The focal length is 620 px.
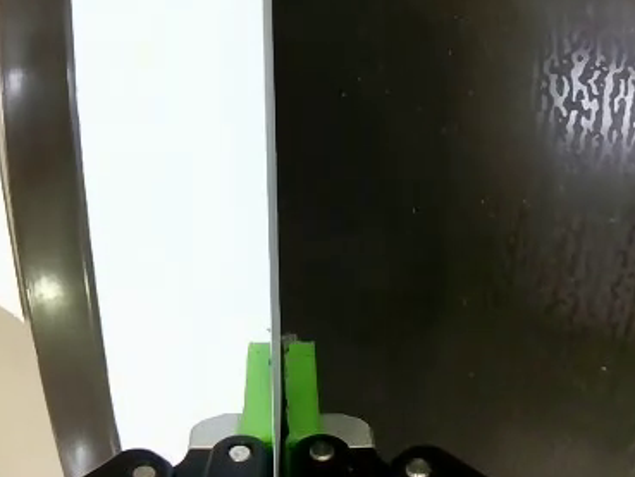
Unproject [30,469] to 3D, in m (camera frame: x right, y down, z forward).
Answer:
(-0.225, 0.187, 0.435)

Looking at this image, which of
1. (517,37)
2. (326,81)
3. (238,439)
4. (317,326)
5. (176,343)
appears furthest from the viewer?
(176,343)

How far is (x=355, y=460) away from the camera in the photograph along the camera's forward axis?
10.4 cm

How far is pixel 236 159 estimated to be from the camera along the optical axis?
0.616 ft

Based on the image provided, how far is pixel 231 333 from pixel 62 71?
0.134 m

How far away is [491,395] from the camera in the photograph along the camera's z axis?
16.7 centimetres

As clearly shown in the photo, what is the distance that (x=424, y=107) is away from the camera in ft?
0.512

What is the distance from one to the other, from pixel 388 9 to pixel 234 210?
7.7 centimetres

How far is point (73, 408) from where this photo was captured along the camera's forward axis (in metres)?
0.298

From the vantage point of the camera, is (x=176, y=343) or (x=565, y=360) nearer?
(x=565, y=360)

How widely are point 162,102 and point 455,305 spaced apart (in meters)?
0.122

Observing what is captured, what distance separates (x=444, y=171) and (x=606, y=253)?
47 mm

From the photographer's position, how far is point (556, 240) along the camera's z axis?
0.475ft

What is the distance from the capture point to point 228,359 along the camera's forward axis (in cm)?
21.6

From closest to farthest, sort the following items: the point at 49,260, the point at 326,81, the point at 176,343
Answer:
1. the point at 326,81
2. the point at 176,343
3. the point at 49,260

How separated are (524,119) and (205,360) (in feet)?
0.481

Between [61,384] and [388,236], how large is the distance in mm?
206

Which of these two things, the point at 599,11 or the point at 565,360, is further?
the point at 565,360

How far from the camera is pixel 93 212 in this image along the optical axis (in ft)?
0.858

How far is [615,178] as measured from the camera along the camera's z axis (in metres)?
0.131

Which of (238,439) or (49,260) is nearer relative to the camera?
(238,439)

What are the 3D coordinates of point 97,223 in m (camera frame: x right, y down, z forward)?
(-0.096, -0.006, 0.261)

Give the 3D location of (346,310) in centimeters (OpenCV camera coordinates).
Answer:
(0.9, 2.2, 18.9)
